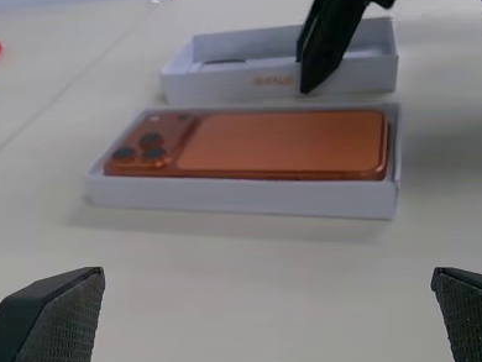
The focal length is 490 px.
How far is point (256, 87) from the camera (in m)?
0.366
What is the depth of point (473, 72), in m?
0.351
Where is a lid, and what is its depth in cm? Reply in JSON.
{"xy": [224, 84], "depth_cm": 37.1}
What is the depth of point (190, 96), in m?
0.385
